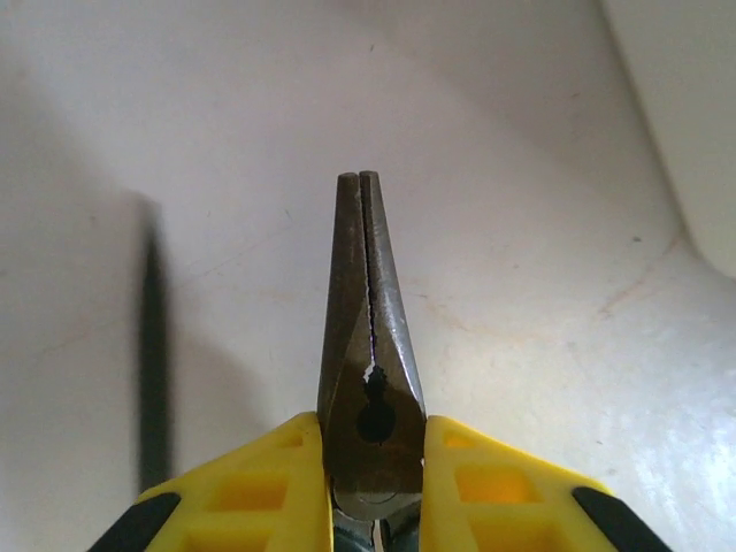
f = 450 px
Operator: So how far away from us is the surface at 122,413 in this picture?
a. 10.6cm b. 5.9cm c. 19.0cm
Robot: a
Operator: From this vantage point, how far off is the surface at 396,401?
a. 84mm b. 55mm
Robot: a
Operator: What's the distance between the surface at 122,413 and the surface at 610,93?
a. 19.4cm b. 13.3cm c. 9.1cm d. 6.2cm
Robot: b
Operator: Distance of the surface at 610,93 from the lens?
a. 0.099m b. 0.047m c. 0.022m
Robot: a
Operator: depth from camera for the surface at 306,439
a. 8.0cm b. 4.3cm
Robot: a
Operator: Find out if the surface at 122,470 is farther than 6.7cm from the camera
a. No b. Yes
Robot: b
